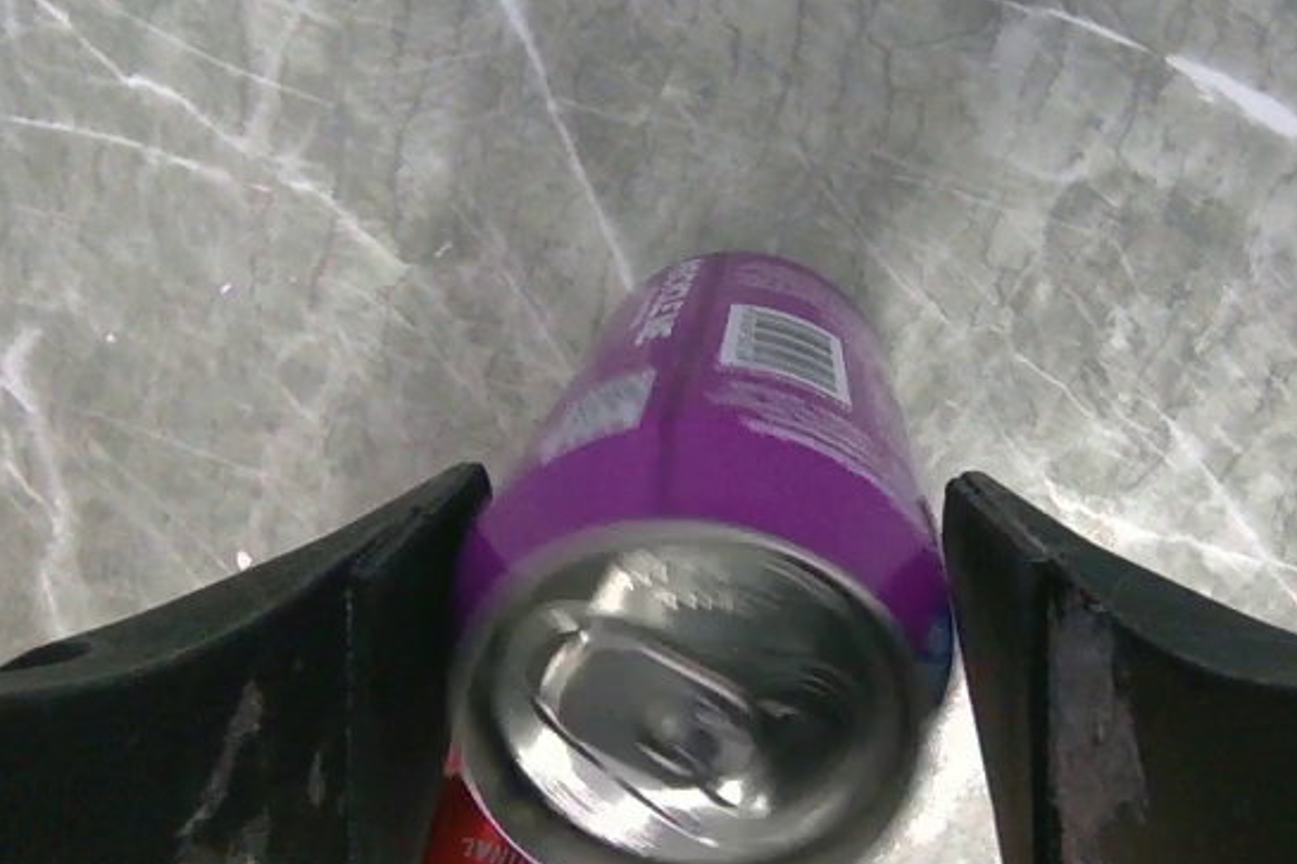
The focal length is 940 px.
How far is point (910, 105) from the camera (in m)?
0.192
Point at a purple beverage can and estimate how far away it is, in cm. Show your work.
Location: (703, 589)
Opposite edges: (458, 581), (945, 581)
Span in pixels = 945 - 458 = 487 px
True span ≈ 5.9 cm
Depth = focal length * true span / span in pixels = 940 * 5.9 / 487 = 11.4 cm
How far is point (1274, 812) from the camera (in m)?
0.060
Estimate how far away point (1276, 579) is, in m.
0.211
